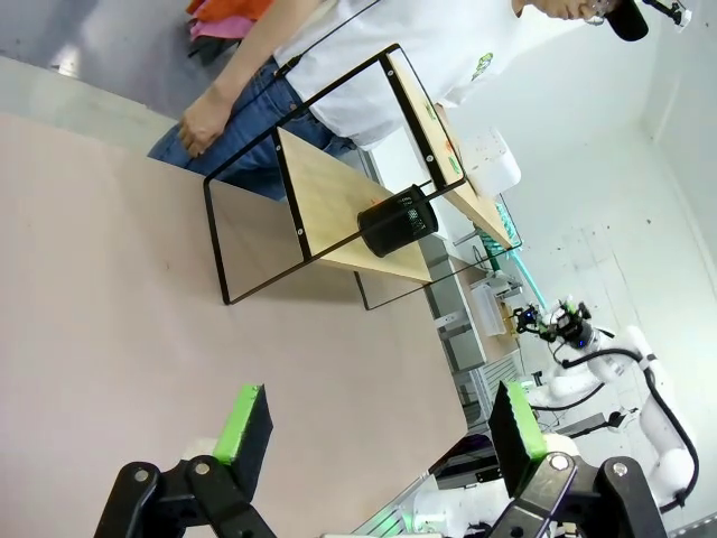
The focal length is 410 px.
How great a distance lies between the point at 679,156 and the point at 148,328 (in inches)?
153.25

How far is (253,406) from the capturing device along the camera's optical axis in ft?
0.409

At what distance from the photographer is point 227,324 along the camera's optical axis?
53.5 cm

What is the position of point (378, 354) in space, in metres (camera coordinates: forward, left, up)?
(0.849, -0.042, -0.169)

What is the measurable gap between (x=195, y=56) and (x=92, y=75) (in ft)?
2.404

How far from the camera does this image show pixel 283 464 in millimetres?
510

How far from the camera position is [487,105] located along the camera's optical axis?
2591mm

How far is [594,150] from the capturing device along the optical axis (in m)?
3.375

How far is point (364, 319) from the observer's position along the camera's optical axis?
0.856m

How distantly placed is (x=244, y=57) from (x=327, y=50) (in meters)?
0.146

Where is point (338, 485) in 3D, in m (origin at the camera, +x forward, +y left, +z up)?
(0.579, 0.031, -0.331)

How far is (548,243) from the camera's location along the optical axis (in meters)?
3.624

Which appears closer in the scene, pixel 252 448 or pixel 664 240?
pixel 252 448

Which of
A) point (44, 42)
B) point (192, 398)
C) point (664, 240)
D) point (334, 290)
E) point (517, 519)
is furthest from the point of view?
point (664, 240)

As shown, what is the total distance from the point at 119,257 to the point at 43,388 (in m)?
0.184

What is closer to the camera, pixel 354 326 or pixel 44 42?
pixel 354 326

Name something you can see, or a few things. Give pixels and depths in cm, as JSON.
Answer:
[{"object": "shelf", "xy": [335, 202], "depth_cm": 57.7}]

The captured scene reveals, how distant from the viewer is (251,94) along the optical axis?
69.4 centimetres
